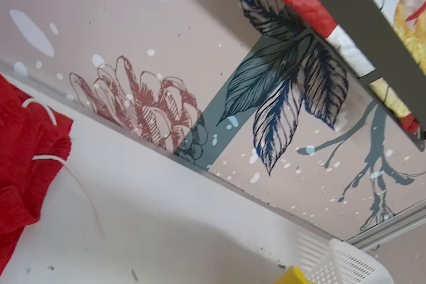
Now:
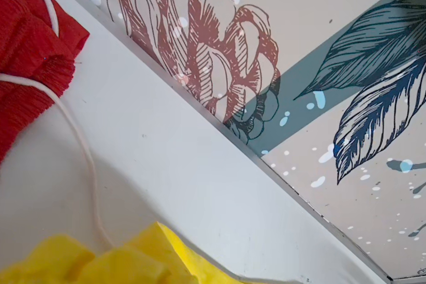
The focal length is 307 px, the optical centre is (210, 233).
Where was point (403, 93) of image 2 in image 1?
[285, 103]
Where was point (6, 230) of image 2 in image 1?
[52, 241]
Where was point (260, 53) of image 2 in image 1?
[184, 102]
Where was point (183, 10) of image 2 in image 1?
[128, 90]
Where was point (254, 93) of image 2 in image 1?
[188, 128]
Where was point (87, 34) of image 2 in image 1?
[71, 120]
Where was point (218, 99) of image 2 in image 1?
[165, 138]
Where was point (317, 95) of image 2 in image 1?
[231, 119]
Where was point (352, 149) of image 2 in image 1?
[269, 148]
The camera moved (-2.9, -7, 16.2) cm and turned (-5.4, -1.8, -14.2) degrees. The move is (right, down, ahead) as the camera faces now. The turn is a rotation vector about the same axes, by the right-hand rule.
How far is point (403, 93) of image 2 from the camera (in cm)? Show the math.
Match in image 1: (285, 103)
Lens distortion: small, but non-square pixels can throw off triangulation
Estimated depth ≈ 38.7 cm
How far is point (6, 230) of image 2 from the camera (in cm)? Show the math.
Match in image 1: (52, 241)
Lens distortion: small
Corrected for the turn = (52, 241) rotated by (5.4, 1.8, 14.2) degrees = (69, 175)
Parallax in x = 69 - 6 = 63 px
Pixels from centre = 69 - 210 = -141 px
Depth = (focal length × move right - pixels from centre × move ahead) / parallax = (307 × (-2.9) - (-141) × 16.2) / 63 = (-890.3 - (-2284.2)) / 63 = 1393.9 / 63 = 22.1 cm
